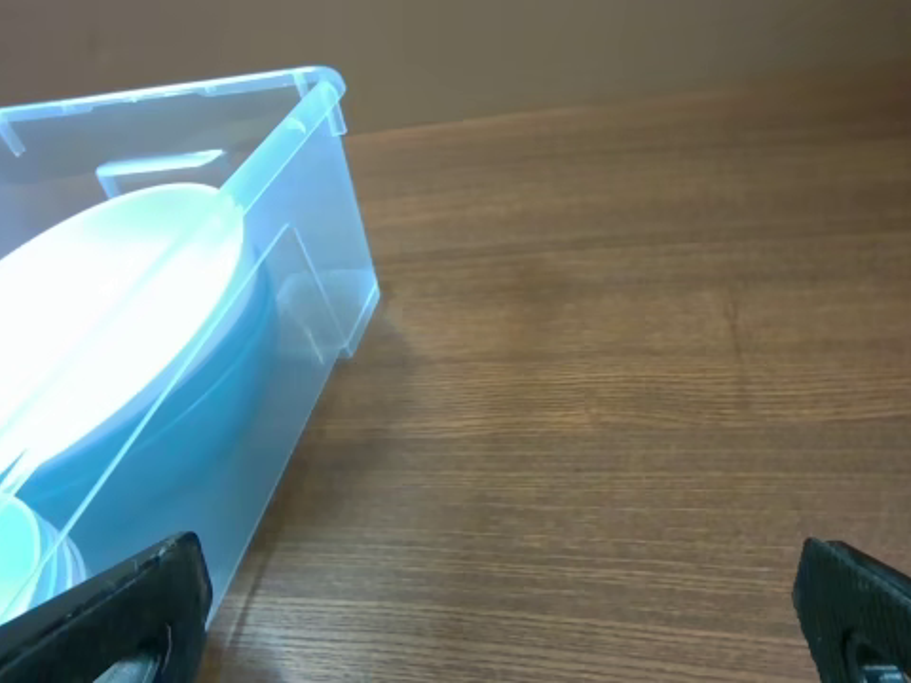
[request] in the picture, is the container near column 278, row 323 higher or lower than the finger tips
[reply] Higher.
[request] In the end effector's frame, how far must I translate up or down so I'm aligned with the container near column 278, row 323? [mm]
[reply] Down 42 mm.
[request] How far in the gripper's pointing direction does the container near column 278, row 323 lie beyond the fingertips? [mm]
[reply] 193 mm.
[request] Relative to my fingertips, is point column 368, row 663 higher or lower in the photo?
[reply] Lower.
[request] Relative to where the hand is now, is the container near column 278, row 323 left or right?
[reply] Left.
